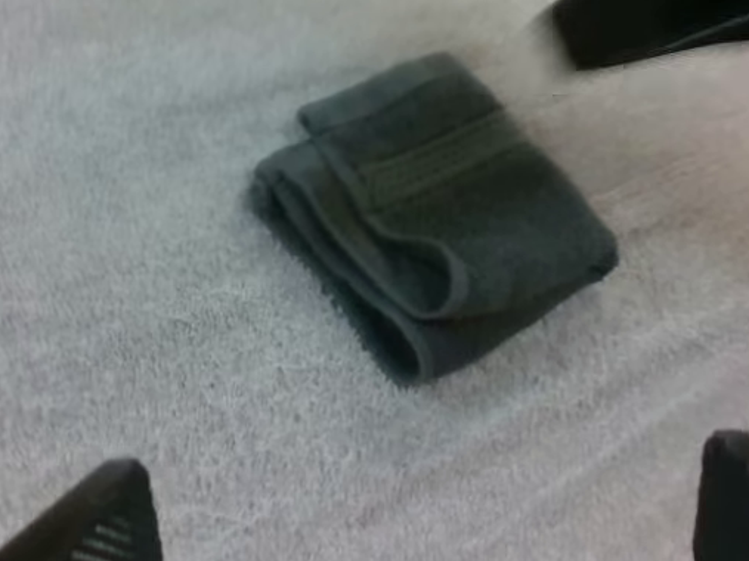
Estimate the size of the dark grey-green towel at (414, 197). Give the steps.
Physical size ≈ 13.1 cm
Edges: (333, 97), (520, 328)
Size in pixels = sqrt((520 - 333)^2 + (328 - 97)^2) = 297 px
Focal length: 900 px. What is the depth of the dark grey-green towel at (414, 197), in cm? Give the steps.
Distance from the camera = focal length * physical size / size in pixels = 900 * 13.1 / 297 = 39.7 cm
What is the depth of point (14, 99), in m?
0.352
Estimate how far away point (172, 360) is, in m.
0.319
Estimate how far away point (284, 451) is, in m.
0.318
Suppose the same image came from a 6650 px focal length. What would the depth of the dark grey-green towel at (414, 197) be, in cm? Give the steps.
Distance from the camera = focal length * physical size / size in pixels = 6650 * 13.1 / 297 = 293.3 cm
